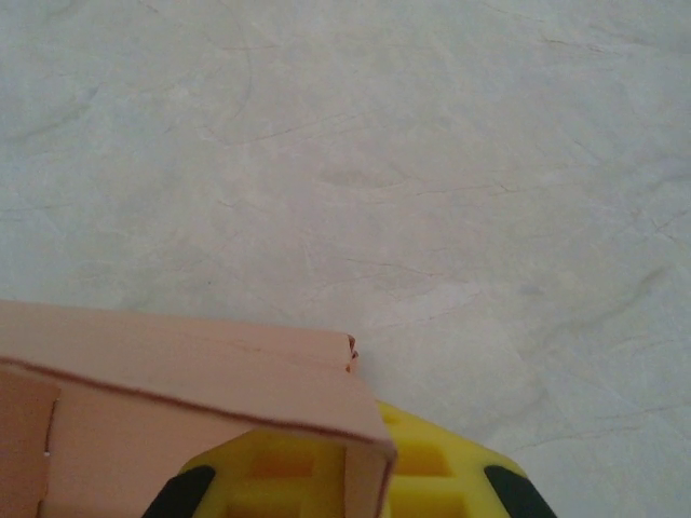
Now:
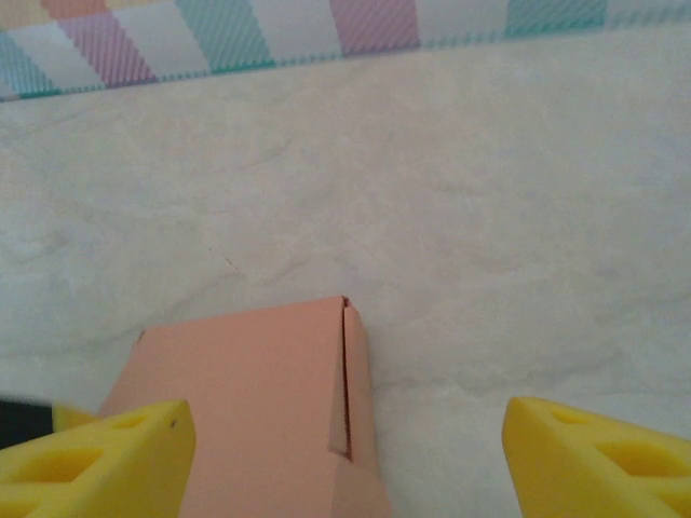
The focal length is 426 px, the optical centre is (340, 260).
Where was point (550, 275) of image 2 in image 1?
[468, 299]
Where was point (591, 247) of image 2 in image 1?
[511, 258]
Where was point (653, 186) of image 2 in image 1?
[574, 171]
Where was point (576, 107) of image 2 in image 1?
[486, 52]
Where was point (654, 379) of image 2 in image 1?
[579, 420]
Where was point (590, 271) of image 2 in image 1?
[511, 290]
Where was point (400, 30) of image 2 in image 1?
out of view
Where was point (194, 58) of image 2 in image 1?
out of view
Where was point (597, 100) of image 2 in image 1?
[510, 44]
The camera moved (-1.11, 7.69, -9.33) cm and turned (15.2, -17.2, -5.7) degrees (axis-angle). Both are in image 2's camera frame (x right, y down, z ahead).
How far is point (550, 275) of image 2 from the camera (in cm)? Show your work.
In image 1: (468, 299)
Lens distortion: small
Corrected for the turn = (468, 299) rotated by (-15.2, 17.2, 5.7) degrees = (631, 459)
Parallax in y = 459 - 275 = 184 px
Pixels from centre = 459 - 260 = 199 px
Depth = (focal length * move down - pixels from centre * move ahead) / parallax = (426 * 7.69 - 199 * (-9.33)) / 184 = (3275.94 - (-1856.67)) / 184 = 5132.61 / 184 = 27.9 cm
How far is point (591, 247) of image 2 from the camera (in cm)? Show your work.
In image 1: (511, 258)
Lens distortion: small
Corrected for the turn = (511, 258) rotated by (-15.2, 17.2, 5.7) degrees = (692, 415)
Parallax in y = 415 - 247 = 168 px
Pixels from centre = 415 - 260 = 155 px
Depth = (focal length * move down - pixels from centre * move ahead) / parallax = (426 * 7.69 - 155 * (-9.33)) / 168 = (3275.94 - (-1446.15)) / 168 = 4722.09 / 168 = 28.1 cm
